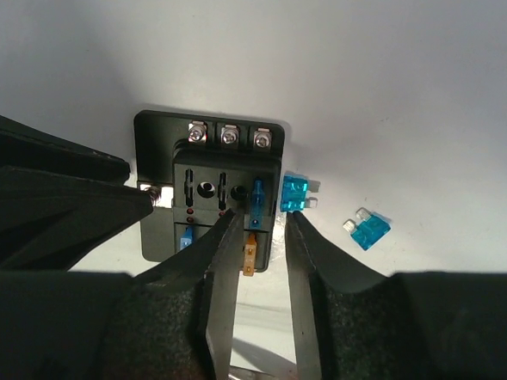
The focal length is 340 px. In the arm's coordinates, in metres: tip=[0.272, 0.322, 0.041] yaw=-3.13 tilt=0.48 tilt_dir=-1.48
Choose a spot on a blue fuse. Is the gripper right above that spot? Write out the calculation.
Blue fuse: at (372, 229)
Where the gripper would land: (257, 213)
Error right in the picture ≈ 0.058 m
Error up in the picture ≈ -0.019 m
Picture right, in the arm's axes = (cos(yaw), sin(yaw)) = (cos(-3.13), sin(-3.13)) = (-1.000, -0.012)
Picture up, in the arm's axes = (-sin(yaw), cos(yaw)) = (0.012, -1.000)
Move = error right × picture right + error up × picture up = 0.058 × (-1.000, -0.012) + (-0.019) × (0.012, -1.000) = (-0.058, 0.018) m
New position = tip + move = (0.272, 0.322) + (-0.058, 0.018) = (0.214, 0.340) m
Length of the move = √((-0.058)² + 0.018²) = 0.061 m
Lined up (within 0.02 m)? 0.061 ≥ 0.02, so no
